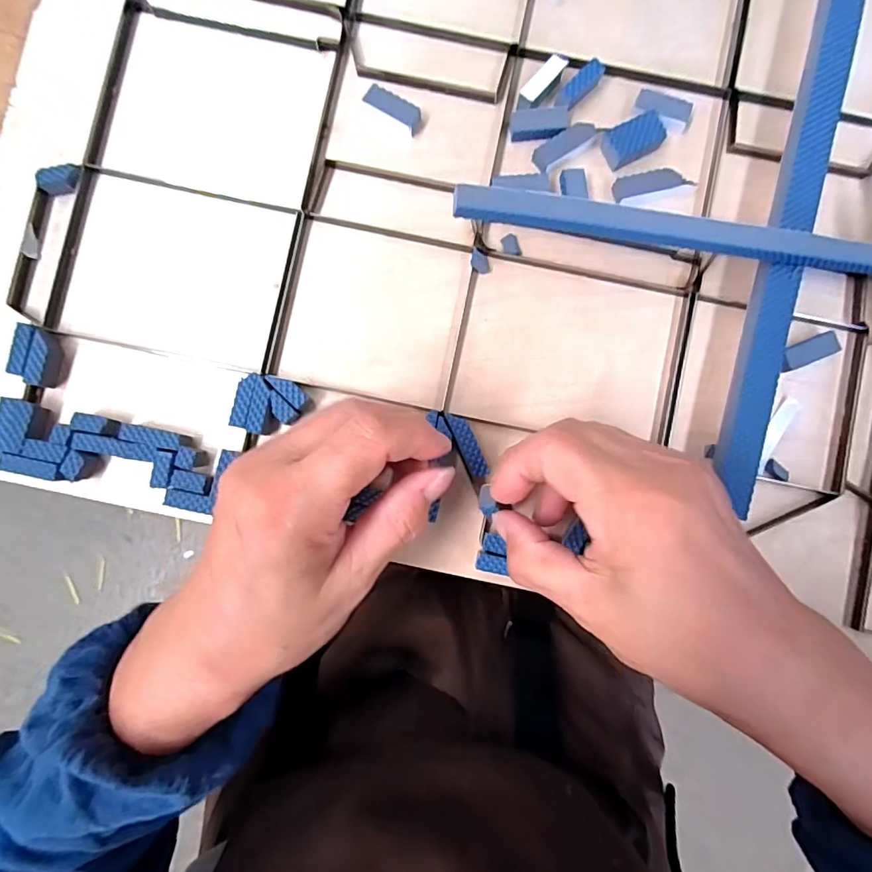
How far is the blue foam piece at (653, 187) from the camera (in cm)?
25.7
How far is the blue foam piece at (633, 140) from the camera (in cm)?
25.6
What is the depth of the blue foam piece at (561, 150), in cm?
25.7
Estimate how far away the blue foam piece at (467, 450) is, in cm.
24.7
